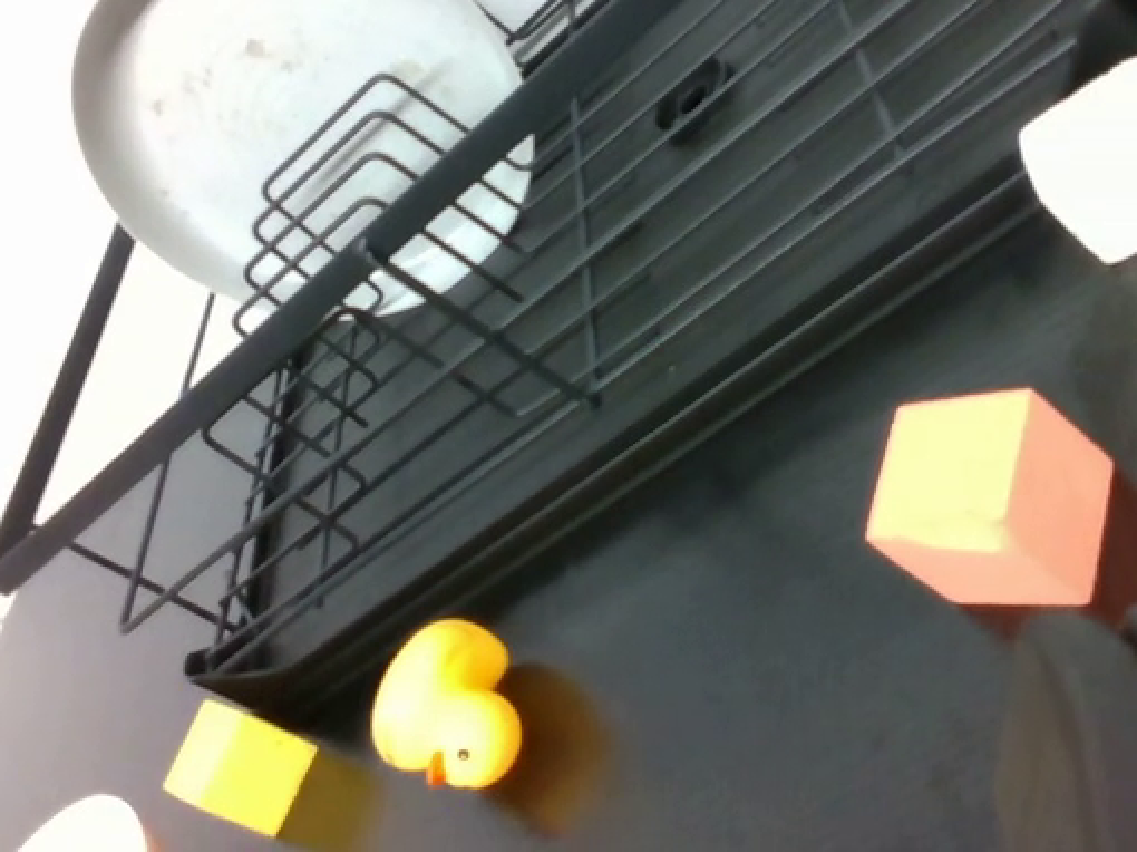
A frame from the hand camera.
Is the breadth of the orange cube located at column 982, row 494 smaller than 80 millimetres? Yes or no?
yes
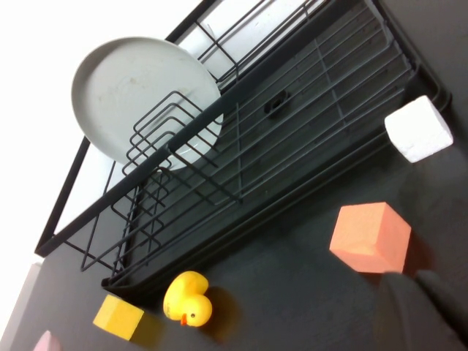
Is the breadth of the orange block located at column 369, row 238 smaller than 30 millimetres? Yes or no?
no
